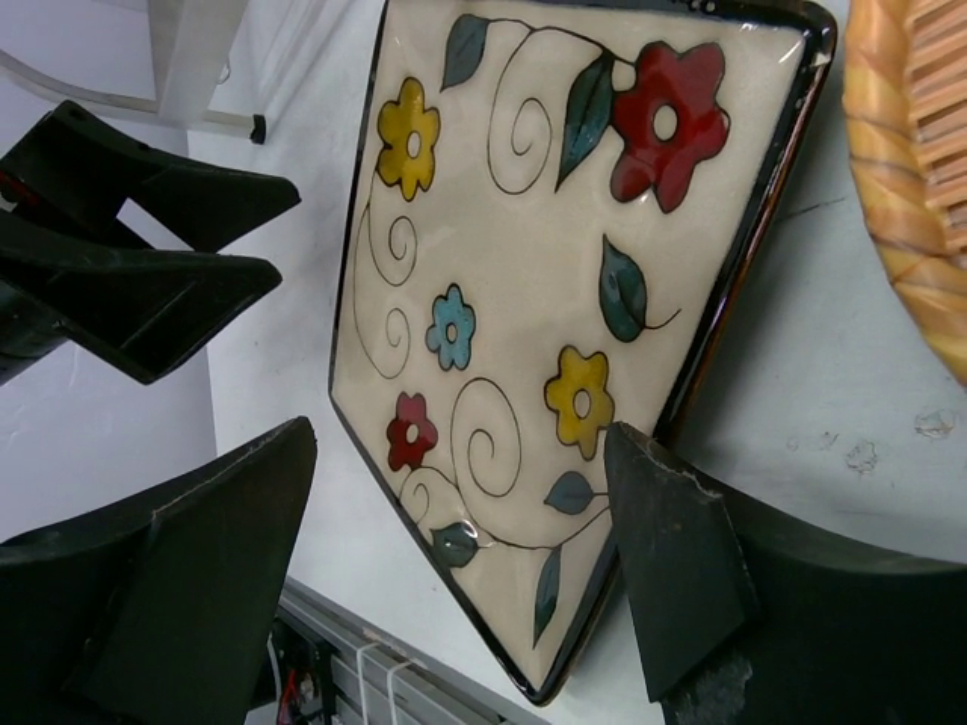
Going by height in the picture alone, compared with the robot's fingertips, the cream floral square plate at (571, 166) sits higher.
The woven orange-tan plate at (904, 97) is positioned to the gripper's right.
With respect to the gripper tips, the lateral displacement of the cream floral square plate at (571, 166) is 32 mm to the right.
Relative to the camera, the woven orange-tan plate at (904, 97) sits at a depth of 98 mm.
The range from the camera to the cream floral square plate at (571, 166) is 179 mm.
